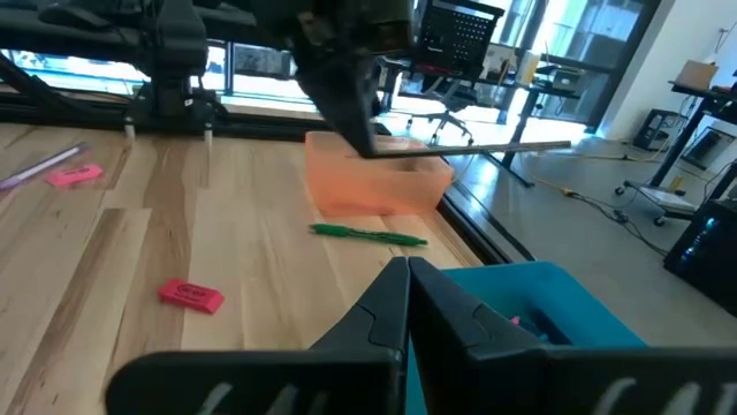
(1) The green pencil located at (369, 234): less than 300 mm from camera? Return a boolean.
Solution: False
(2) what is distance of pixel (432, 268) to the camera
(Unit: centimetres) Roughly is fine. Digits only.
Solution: 10
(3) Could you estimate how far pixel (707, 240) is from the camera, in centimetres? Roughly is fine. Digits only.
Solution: 217
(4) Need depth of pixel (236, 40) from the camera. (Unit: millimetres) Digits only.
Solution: 889
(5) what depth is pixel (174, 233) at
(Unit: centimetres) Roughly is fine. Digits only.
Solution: 38
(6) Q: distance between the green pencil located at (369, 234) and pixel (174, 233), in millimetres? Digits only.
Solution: 207
